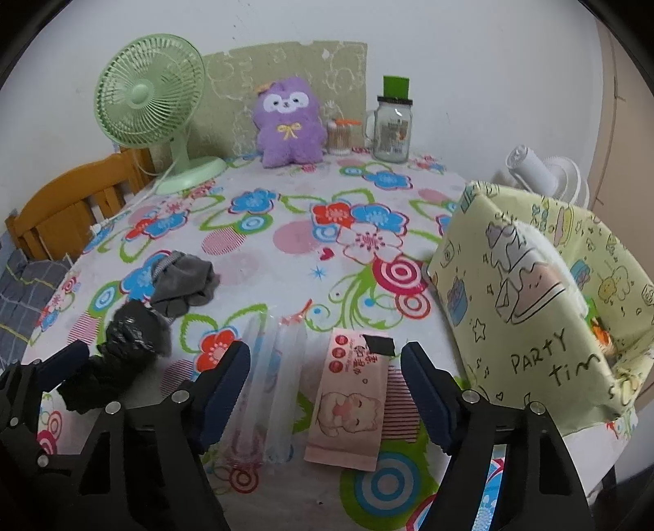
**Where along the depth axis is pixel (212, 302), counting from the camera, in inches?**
Maybe 7.9 inches.

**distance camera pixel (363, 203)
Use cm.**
Pixel (363, 203) sits about 32.3 centimetres away.

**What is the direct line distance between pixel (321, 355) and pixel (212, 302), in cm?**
Straight line: 10.6 centimetres.

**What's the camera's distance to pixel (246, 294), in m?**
Pixel (246, 294) sits about 0.208 metres away.

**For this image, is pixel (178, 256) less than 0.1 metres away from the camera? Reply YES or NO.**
NO.

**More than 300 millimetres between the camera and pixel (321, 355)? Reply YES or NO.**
NO.

